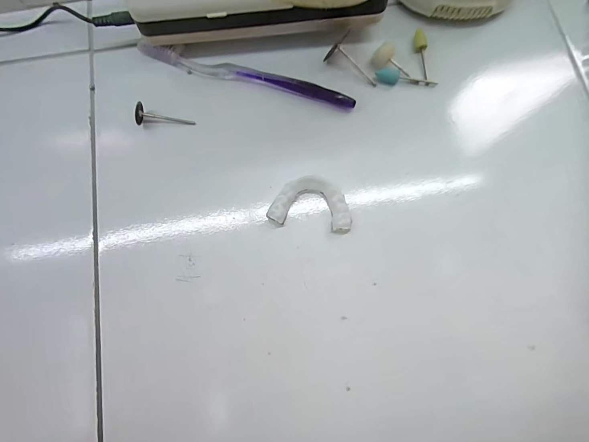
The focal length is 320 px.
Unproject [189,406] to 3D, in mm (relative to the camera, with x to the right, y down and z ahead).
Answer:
(-69, 122, 209)

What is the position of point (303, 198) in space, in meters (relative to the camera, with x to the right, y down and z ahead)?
(0.007, -0.017, 0.243)

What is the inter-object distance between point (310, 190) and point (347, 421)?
0.158 metres

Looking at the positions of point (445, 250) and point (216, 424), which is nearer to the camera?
point (216, 424)

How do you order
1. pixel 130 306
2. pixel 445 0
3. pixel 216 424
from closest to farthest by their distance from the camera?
pixel 216 424
pixel 130 306
pixel 445 0

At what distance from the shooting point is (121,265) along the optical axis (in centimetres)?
23.7

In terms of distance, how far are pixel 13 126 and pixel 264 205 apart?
263mm

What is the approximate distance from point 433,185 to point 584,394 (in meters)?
0.166

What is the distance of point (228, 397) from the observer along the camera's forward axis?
0.693 ft

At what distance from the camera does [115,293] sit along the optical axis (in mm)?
233

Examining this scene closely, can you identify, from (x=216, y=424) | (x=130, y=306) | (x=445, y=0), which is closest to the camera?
(x=216, y=424)

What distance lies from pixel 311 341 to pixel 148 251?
0.452 feet

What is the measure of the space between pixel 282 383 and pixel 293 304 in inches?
2.04

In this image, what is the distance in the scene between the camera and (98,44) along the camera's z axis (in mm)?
287

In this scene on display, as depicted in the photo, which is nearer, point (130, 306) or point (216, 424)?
point (216, 424)

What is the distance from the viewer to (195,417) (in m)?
0.207

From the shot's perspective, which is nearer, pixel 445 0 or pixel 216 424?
pixel 216 424

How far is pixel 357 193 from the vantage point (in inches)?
9.63

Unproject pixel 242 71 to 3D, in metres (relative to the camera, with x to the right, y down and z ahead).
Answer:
(-0.042, -0.122, 0.259)

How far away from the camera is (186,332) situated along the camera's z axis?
22.4 cm

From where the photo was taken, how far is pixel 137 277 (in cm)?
23.6

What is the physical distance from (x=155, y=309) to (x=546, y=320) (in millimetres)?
277

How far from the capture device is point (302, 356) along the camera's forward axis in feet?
0.718
